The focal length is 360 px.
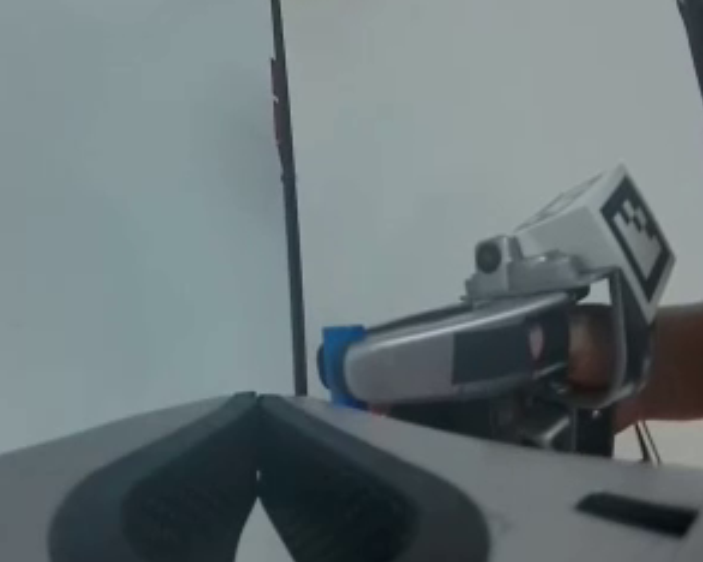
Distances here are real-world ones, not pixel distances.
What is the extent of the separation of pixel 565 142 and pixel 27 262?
1.005 m

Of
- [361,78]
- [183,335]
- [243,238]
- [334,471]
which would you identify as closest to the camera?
[334,471]

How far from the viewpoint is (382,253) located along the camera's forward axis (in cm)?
94.9

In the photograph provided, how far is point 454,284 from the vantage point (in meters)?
0.885

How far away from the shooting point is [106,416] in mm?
188

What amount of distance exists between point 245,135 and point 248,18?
173 millimetres

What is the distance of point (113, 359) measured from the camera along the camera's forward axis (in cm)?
19.6

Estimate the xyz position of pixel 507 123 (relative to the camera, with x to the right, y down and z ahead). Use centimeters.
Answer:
(40.5, -37.5, 85.5)

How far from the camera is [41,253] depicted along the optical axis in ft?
0.508

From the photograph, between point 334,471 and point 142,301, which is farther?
point 142,301

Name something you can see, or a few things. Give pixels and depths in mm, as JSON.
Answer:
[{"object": "blue cap", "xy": [334, 361], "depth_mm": 154}]

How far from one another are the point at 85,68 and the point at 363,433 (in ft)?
0.880

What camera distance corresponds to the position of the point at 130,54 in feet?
0.681

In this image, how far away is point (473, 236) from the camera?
87.6cm

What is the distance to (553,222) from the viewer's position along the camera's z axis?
0.620ft

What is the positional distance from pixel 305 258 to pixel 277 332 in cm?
68.1

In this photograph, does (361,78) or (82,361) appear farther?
(361,78)

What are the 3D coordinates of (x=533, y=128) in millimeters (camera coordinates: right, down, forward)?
(462, -352, 832)
